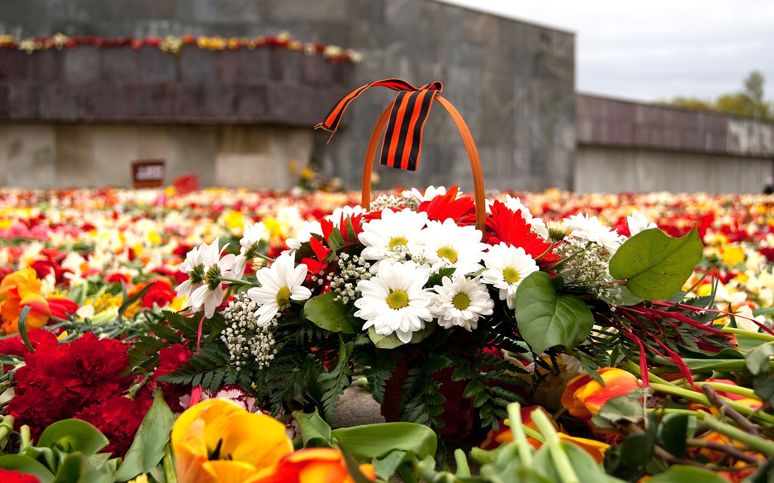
The basket handle less wide than 70 millimeters? no
Can I get the width of the red carnation at (116, 421) in mm? 50 millimeters
What depth would a depth sensor at the camera report for the green leaf at (387, 440) in mm? 737 millimeters
Camera distance of the red carnation at (116, 421) in mm? 792 millimeters
